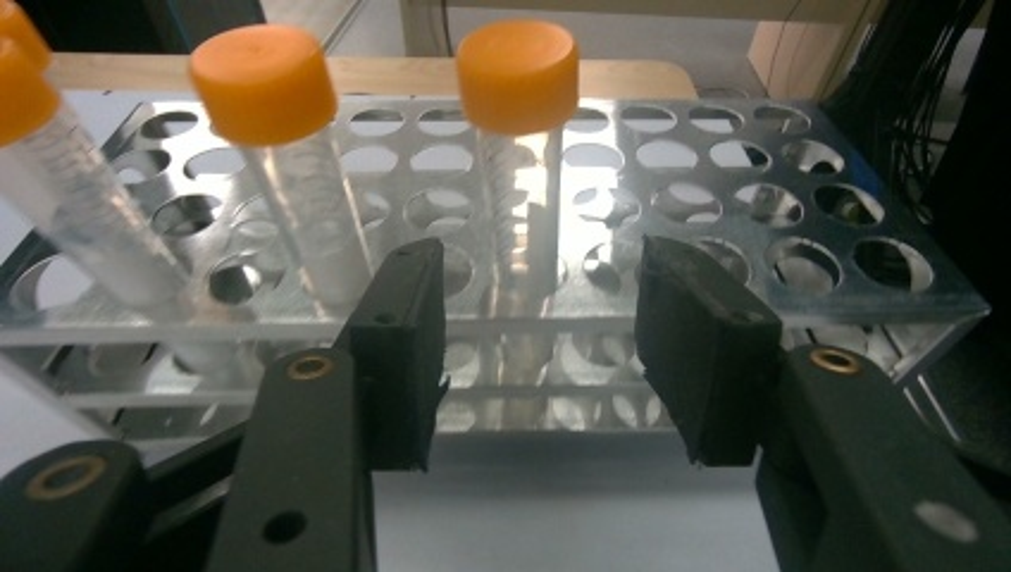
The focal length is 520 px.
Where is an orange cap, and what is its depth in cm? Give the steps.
Position in the image: (518, 53)
Endpoints: (459, 77), (575, 77)
Size in pixels = 575 - 459 = 116 px
Actual size ~ 1.9 cm
Distance = focal length * actual size / size in pixels = 520 * 1.9 / 116 = 8.5 cm
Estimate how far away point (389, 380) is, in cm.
7.7
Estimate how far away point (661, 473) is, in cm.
16.8
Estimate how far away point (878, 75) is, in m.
1.053
